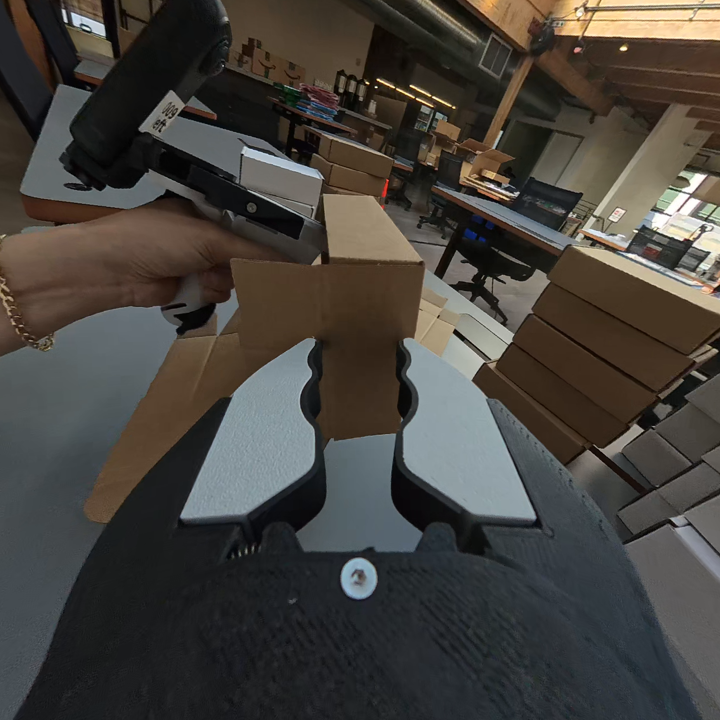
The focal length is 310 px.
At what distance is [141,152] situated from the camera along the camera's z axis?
18.1 cm

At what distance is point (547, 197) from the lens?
7.797ft

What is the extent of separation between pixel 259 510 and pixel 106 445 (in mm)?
246

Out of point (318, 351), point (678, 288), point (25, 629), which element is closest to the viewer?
point (318, 351)

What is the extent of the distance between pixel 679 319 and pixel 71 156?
48.0 centimetres

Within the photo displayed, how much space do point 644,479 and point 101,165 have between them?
0.635m

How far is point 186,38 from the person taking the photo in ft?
0.557

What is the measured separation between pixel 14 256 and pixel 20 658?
0.671ft

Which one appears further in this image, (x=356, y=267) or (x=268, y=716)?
(x=356, y=267)

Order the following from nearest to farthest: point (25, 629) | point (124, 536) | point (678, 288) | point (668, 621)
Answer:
1. point (124, 536)
2. point (25, 629)
3. point (668, 621)
4. point (678, 288)

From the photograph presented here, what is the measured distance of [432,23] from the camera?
4.975 meters

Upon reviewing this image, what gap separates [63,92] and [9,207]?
1422 mm

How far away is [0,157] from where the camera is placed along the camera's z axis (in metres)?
2.353

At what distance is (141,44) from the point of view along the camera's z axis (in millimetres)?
166

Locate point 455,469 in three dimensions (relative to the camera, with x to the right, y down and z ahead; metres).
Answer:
(0.022, 0.025, 0.072)

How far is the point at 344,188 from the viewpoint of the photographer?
0.722 m

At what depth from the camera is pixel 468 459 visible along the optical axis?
0.074 metres

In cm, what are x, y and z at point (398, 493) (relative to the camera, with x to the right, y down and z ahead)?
(0.9, 3.2, 7.5)

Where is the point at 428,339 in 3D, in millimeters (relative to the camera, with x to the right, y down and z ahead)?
(115, -33, 523)

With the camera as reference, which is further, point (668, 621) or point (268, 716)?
point (668, 621)

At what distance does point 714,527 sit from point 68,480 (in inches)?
16.45

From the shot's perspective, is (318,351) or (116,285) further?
(116,285)

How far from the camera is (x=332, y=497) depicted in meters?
0.261
